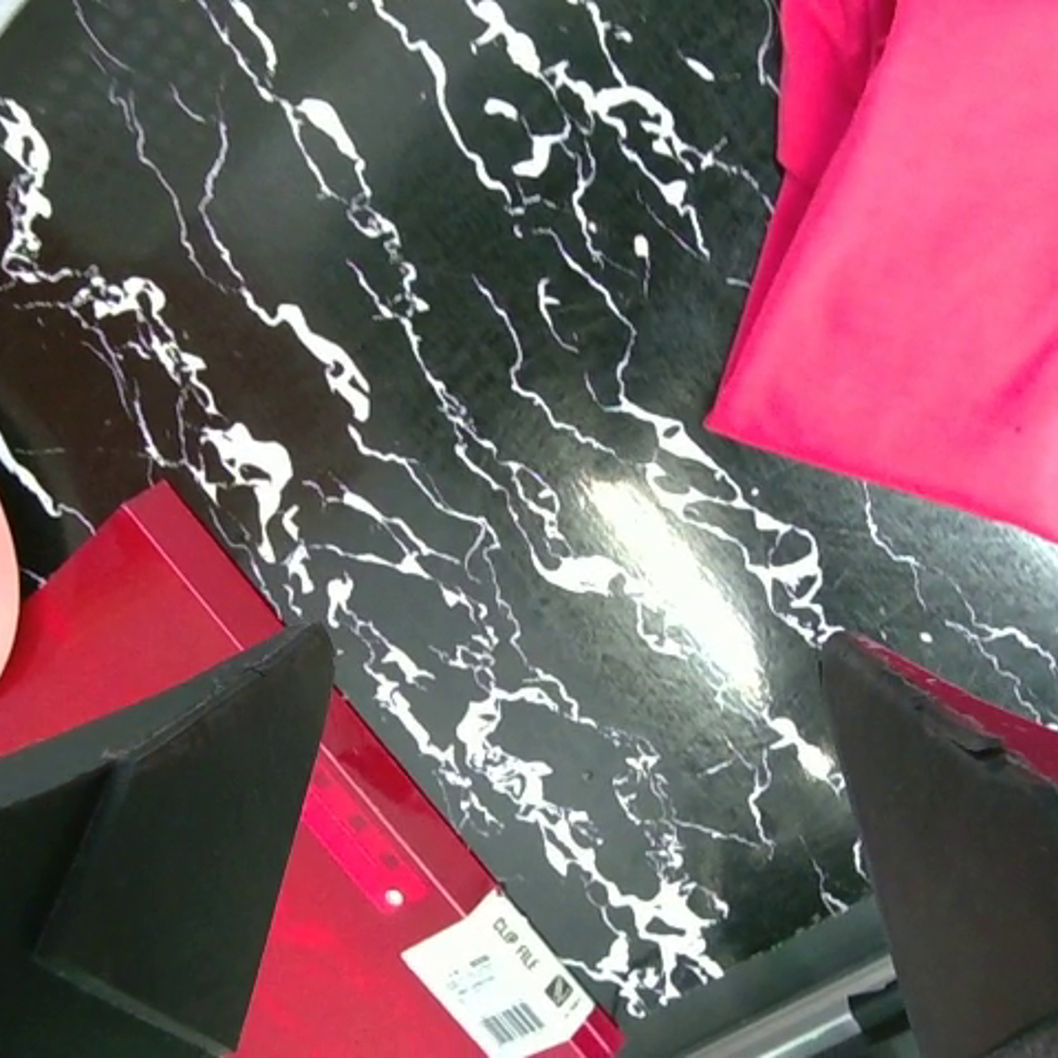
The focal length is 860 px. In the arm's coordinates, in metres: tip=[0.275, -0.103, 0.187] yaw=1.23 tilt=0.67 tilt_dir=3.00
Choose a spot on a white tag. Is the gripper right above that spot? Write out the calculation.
White tag: at (488, 968)
Going straight down, the gripper lands at: (655, 489)
Offset right in the image ≈ -0.066 m
Offset up in the image ≈ -0.210 m
Image right, in the arm's axes = (cos(yaw), sin(yaw)) = (cos(1.23), sin(1.23)) = (0.334, 0.942)
Image up, in the arm's axes = (-sin(yaw), cos(yaw)) = (-0.942, 0.334)
Move = offset right · image right + offset up · image up = -0.066 · (0.334, 0.942) + (-0.210) · (-0.942, 0.334) = (0.176, -0.132) m
Goal = tip + move = (0.275, -0.103) + (0.176, -0.132) = (0.451, -0.235) m
Distance to move = √(0.176² + (-0.132)²) = 0.220 m
Lined up (within 0.02 m)? 0.220 ≥ 0.02, so no
